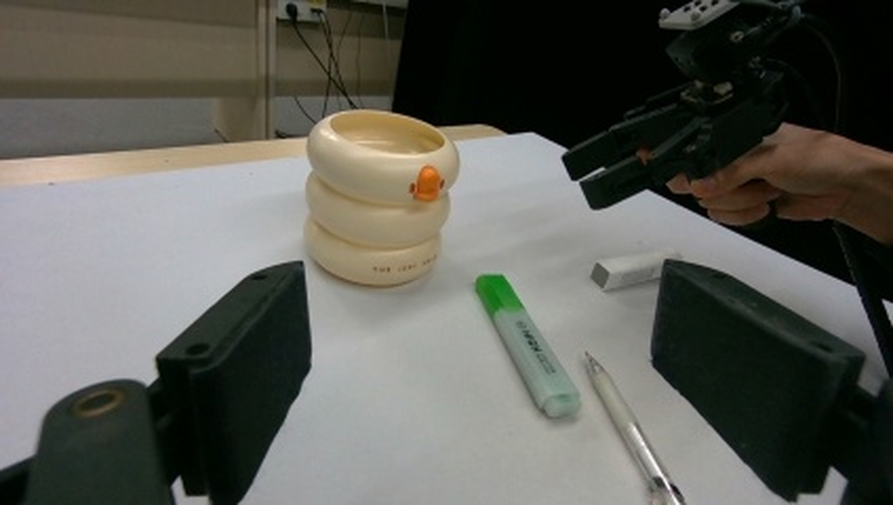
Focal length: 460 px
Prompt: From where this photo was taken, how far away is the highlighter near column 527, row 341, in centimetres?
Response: 28.9cm.

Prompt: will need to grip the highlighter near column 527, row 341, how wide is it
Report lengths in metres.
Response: 0.023m.

